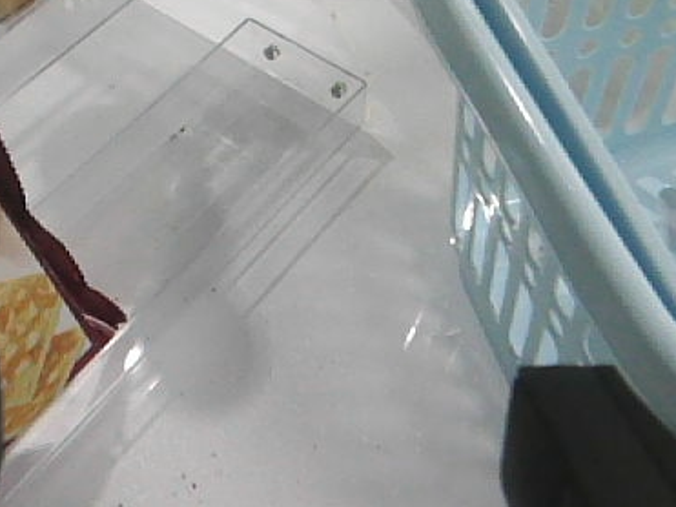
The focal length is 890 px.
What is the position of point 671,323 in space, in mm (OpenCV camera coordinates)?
(73, 15, 205)

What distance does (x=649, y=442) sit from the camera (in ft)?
0.315

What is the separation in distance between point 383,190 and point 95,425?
17.8 cm

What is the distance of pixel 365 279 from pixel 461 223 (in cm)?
5.7

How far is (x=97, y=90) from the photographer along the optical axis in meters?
0.480

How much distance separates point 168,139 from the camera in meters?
0.463

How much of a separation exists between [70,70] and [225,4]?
9.9 cm

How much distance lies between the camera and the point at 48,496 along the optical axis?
36.3 centimetres

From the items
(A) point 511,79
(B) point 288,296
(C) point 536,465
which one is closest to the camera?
(C) point 536,465

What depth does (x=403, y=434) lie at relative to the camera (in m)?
0.382

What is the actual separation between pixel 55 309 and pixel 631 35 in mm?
266

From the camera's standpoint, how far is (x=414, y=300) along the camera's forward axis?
1.365ft

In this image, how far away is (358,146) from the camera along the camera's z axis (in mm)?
463

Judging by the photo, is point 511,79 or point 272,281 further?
point 272,281

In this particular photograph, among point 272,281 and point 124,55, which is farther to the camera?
point 124,55

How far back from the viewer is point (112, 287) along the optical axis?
41.5 centimetres

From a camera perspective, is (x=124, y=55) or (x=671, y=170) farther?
(x=124, y=55)

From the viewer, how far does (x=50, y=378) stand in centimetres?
35.8

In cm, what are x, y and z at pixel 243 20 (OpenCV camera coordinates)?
(-5.5, -13.5, 51.0)

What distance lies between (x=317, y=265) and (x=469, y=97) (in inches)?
7.09

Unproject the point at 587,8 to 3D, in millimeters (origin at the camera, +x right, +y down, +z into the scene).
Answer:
(101, -100, 371)

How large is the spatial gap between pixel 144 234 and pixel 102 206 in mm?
28

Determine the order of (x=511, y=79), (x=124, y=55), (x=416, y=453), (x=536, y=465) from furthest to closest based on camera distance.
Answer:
(x=124, y=55)
(x=416, y=453)
(x=511, y=79)
(x=536, y=465)
